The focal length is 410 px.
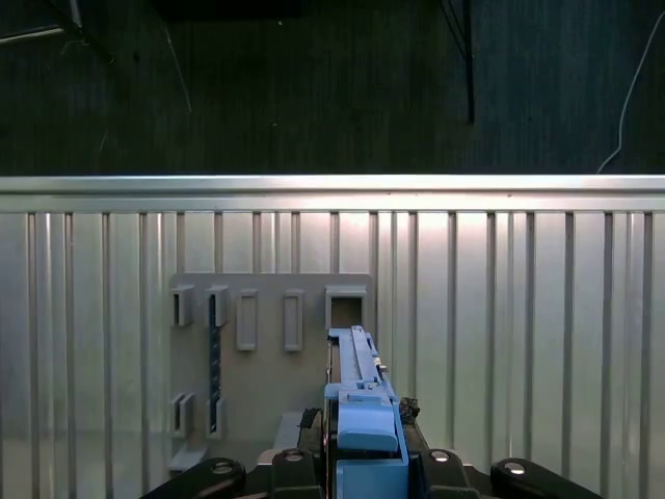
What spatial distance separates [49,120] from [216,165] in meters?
0.55

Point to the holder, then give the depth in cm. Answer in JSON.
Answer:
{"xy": [265, 301], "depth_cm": 40.9}

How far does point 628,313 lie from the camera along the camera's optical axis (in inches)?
16.32

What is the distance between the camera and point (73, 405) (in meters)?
0.43

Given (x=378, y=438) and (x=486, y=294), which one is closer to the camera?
(x=378, y=438)

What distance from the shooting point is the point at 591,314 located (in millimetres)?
415

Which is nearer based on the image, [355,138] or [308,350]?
[308,350]

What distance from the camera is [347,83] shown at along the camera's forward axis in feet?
4.04

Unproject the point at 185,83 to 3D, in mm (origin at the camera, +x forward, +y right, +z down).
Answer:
(1247, -450, -521)

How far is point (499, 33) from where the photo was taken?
1221 mm

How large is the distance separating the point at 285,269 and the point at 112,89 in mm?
1168

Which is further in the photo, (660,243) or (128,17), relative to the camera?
(128,17)

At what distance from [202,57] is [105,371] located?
3.624 ft

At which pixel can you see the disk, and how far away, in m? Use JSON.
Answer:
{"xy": [353, 359], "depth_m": 0.197}

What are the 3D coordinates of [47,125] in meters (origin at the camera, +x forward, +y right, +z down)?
(1.259, -0.884, -0.400)

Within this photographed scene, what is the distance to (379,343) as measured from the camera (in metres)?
0.42

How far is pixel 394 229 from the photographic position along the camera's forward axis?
418mm

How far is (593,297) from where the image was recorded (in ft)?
1.36

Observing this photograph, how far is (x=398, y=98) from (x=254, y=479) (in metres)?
1.26
